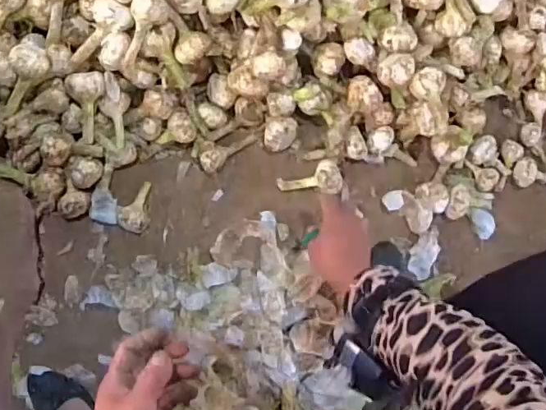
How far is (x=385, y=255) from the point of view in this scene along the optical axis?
727 millimetres

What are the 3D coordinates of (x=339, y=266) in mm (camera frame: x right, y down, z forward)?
(72, 66, 535)

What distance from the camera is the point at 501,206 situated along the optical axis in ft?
2.563

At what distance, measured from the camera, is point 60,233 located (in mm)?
690

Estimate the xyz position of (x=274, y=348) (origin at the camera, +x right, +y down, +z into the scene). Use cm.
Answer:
(0.8, 18.7, 63.9)

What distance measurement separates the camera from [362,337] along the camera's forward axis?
494 mm

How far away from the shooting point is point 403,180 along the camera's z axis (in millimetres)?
748

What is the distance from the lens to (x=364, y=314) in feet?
1.585

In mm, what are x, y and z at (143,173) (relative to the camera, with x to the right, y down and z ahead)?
(-185, -44, 709)

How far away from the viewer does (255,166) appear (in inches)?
28.80

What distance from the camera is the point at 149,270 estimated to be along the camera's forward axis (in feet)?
2.245

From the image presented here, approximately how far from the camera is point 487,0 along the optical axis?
0.629 meters
